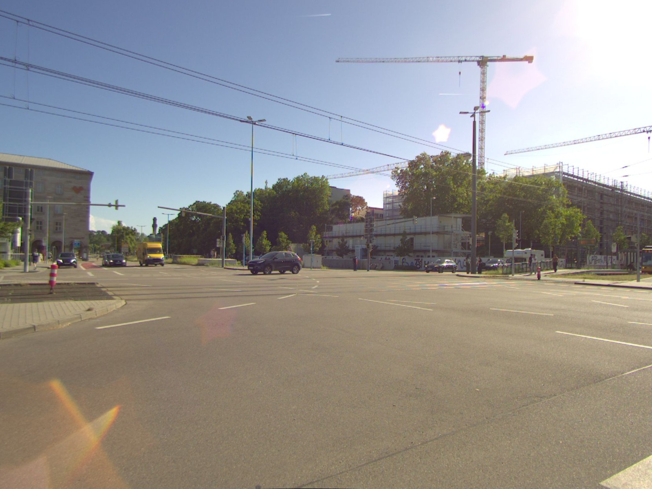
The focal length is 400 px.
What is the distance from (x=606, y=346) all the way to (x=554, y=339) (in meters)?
0.73

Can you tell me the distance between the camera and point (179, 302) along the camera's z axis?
376 inches

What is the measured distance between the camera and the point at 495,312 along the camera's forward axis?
391 inches

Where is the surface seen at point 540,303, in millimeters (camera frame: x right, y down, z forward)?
(6328, 1677, 12120)

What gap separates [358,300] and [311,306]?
186 cm

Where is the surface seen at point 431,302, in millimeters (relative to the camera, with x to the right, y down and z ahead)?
(2966, 1565, 11456)

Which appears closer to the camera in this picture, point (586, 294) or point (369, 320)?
point (369, 320)

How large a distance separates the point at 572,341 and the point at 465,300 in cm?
510

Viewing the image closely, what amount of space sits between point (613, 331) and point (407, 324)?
401cm

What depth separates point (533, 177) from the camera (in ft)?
247

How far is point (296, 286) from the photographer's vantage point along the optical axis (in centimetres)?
1545

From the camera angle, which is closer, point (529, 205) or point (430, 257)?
point (430, 257)

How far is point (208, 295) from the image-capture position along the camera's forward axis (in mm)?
11250

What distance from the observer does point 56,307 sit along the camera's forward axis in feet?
24.7

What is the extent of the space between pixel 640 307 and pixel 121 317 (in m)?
13.9

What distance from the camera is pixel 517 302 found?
39.4 ft

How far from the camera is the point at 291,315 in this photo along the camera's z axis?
8.36m

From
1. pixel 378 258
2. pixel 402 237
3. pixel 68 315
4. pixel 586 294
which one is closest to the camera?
pixel 68 315

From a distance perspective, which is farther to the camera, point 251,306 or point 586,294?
point 586,294

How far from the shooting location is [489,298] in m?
12.7

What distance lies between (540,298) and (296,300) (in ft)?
27.0

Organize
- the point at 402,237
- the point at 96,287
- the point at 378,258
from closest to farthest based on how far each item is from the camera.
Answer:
1. the point at 96,287
2. the point at 378,258
3. the point at 402,237

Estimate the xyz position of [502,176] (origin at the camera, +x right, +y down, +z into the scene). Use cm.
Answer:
(3446, -1288, 8014)
